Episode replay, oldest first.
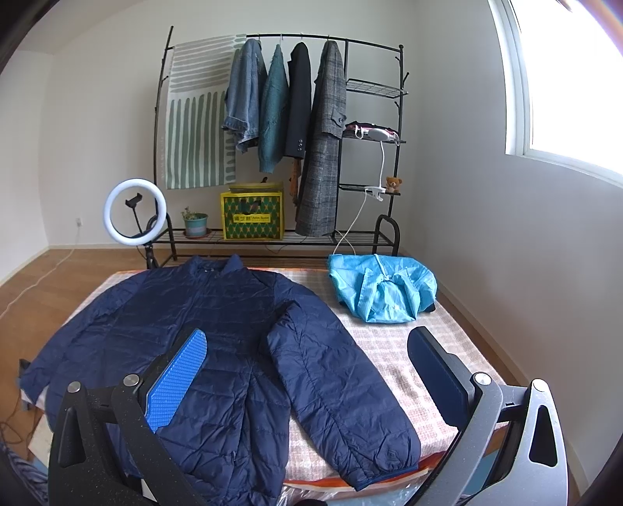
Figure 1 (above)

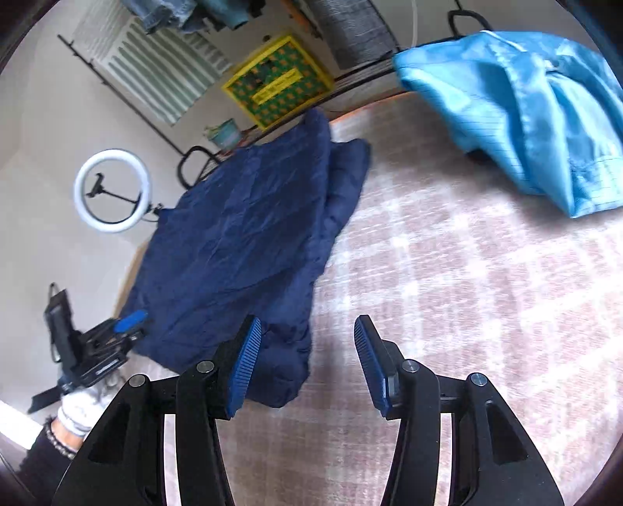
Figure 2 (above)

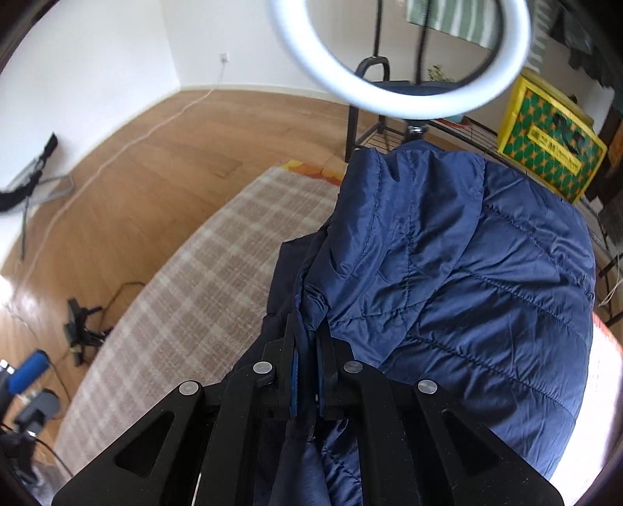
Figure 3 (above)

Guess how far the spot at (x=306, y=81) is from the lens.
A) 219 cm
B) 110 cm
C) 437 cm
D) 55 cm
B) 110 cm
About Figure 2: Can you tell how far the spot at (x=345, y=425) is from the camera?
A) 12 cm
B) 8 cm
A) 12 cm
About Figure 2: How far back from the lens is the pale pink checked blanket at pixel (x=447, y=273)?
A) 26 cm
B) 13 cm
B) 13 cm
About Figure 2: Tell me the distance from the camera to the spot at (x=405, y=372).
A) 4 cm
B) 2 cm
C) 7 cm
C) 7 cm
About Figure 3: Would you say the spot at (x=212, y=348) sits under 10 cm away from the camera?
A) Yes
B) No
B) No
